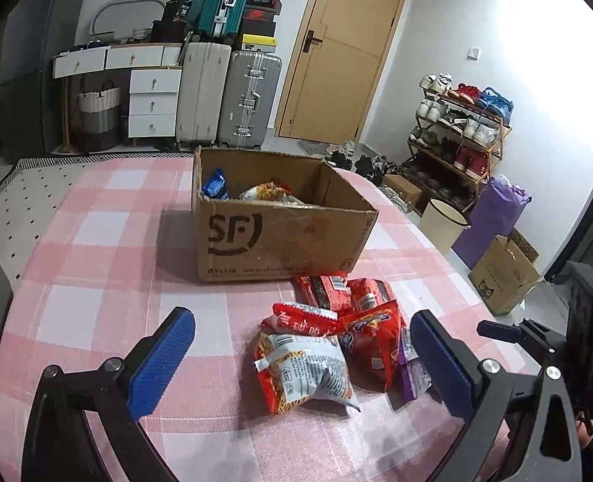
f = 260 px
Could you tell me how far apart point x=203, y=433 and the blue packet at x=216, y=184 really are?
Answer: Roughly 31.9 centimetres
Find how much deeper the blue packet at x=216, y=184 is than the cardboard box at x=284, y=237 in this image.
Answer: Roughly 7.0 centimetres
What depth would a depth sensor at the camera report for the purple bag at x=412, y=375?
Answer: Roughly 22.5 centimetres
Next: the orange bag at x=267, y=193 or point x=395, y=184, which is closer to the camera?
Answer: The orange bag at x=267, y=193
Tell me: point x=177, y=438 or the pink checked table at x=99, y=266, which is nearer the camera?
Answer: Point x=177, y=438
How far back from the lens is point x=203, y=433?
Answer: Roughly 16.8 centimetres
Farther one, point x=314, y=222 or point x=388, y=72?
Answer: Point x=388, y=72
